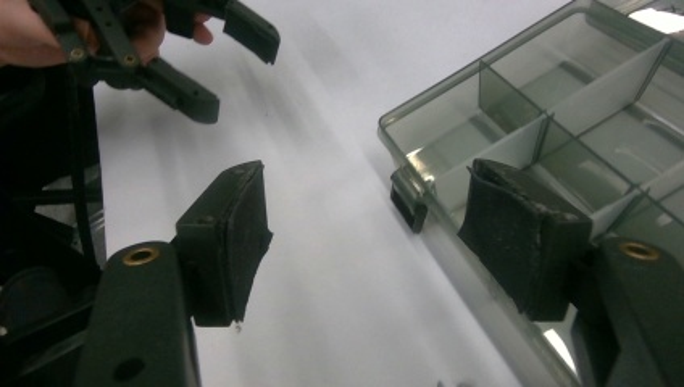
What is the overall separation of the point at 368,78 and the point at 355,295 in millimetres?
160

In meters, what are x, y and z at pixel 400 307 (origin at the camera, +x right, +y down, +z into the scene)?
(0.030, 0.058, 0.177)

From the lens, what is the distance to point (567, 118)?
0.557ft

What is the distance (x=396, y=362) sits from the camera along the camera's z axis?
0.166 meters

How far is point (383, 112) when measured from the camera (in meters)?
0.243

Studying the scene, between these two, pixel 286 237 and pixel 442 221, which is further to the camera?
pixel 286 237

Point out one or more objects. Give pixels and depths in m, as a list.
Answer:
- box wall (436, 105): 0.195 m

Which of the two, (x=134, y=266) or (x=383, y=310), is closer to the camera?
(x=134, y=266)

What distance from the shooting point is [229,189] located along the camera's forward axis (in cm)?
8.4

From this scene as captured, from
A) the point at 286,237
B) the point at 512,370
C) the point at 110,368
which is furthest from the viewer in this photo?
the point at 286,237

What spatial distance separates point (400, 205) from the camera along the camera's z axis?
18.9 cm

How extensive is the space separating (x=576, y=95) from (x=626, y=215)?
5.6 cm

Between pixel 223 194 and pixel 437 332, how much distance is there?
13.0 cm

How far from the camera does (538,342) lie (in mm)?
129

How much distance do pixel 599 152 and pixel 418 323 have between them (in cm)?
13.0

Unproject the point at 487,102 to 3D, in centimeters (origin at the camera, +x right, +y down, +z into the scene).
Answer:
(8.4, -5.2, 20.1)

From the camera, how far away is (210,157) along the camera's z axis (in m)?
0.278

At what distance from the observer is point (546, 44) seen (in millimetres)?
198
